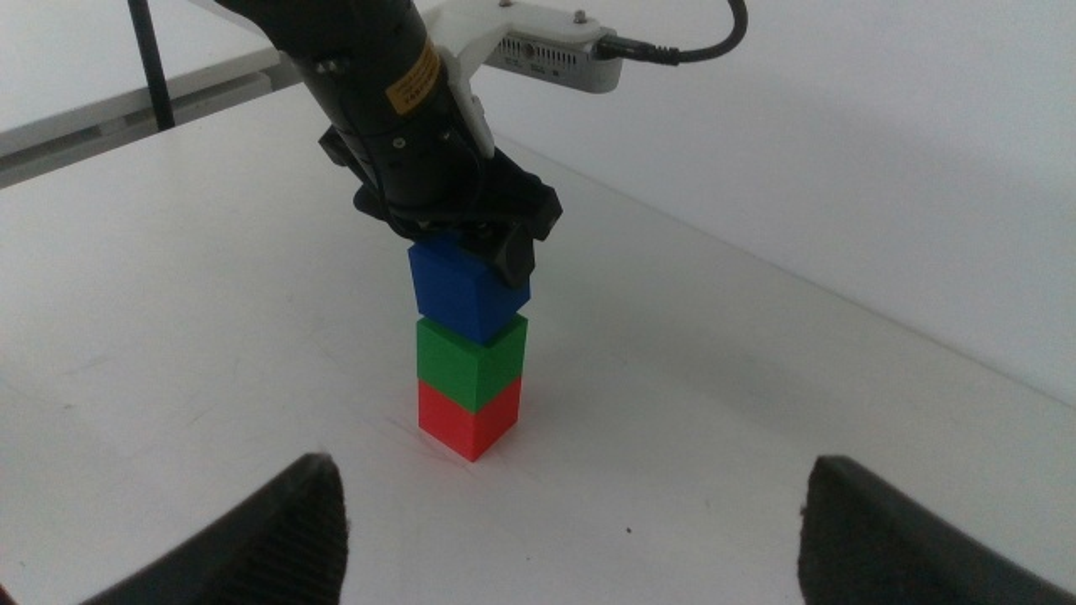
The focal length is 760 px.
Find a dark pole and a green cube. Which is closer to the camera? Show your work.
Dark pole: pixel (155, 68), depth ≈ 83.7 cm
Green cube: pixel (464, 368), depth ≈ 46.8 cm
Compare the depths: 46.8 < 83.7
Closer: green cube
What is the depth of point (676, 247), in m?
0.75
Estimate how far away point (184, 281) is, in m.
0.63
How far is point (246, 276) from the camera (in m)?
0.64
